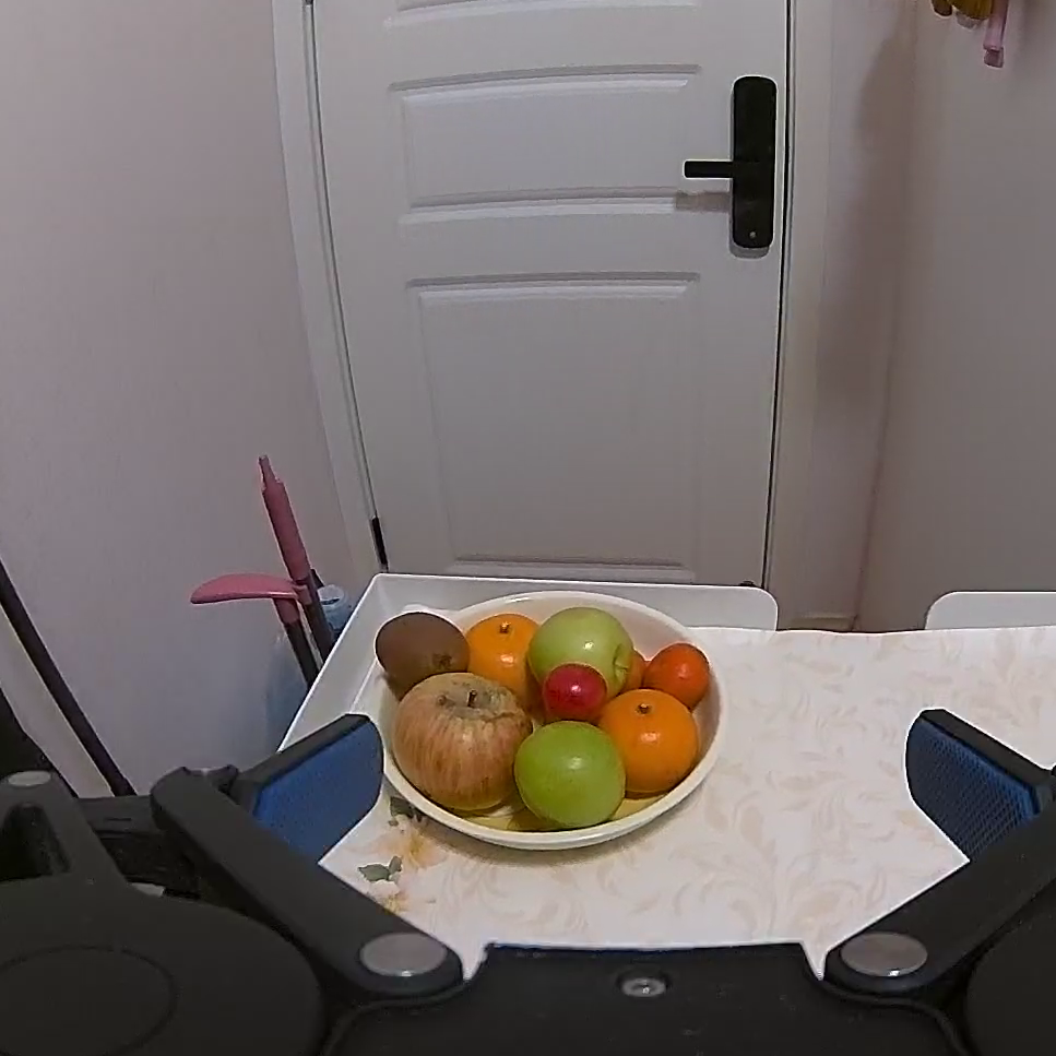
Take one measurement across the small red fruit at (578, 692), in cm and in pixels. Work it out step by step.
True size ≈ 3.3 cm
Edge pixels: (540, 690), (608, 694)
Size in pixels = √((608 - 540)² + (694 - 690)²) = 68 px
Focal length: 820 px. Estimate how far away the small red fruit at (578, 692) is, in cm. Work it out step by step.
Depth = focal length · true size / size in pixels = 820 · 3.3 / 68 = 39.8 cm
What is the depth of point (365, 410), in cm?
144.0
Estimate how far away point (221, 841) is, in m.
0.075
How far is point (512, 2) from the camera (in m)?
1.061
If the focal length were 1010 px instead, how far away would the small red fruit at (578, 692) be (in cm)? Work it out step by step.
Depth = focal length · true size / size in pixels = 1010 · 3.3 / 68 = 49.0 cm
